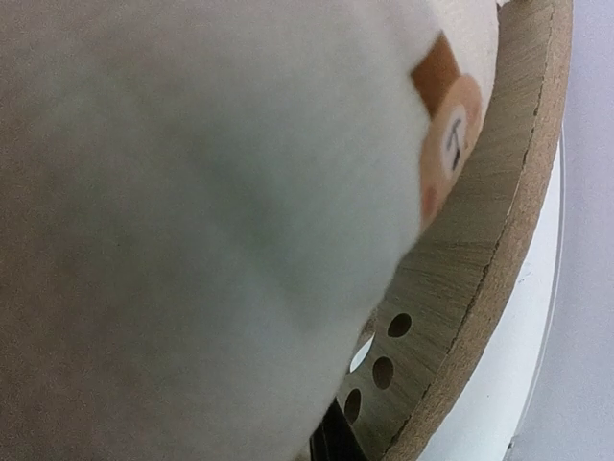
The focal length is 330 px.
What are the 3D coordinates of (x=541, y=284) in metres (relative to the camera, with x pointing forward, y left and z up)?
(0.258, -0.234, -0.052)

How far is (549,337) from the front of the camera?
0.27m

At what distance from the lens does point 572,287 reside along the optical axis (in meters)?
0.26

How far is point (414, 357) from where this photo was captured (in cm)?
8.5

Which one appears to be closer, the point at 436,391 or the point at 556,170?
the point at 436,391

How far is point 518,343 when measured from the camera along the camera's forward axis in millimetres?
256

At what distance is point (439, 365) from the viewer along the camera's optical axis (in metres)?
0.08

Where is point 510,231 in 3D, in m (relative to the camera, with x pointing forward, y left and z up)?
(0.081, -0.060, 0.000)

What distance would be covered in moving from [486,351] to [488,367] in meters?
0.02

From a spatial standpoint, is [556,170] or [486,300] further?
[556,170]

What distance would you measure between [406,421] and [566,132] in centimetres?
36.1

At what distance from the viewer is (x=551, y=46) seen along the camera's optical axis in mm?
82

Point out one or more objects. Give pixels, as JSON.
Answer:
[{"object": "footboard", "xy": [480, 250]}]

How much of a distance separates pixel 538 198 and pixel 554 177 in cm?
25.3

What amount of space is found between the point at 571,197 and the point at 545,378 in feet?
0.66

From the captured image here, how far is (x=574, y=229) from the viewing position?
0.865ft

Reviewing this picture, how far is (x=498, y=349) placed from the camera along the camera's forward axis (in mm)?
252
